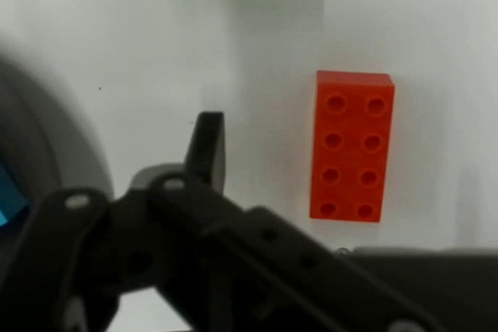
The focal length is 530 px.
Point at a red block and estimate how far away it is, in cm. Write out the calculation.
Pixel: (355, 94)
Edge pixels: (314, 144), (388, 148)
Size in pixels = sqrt((388 - 314)^2 + (148 - 144)^2) = 74 px
True size: about 3.0 cm
Depth = focal length * true size / size in pixels = 530 * 3.0 / 74 = 21.5 cm
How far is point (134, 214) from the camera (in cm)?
11.2
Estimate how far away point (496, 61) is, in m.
0.222
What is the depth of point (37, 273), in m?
0.087
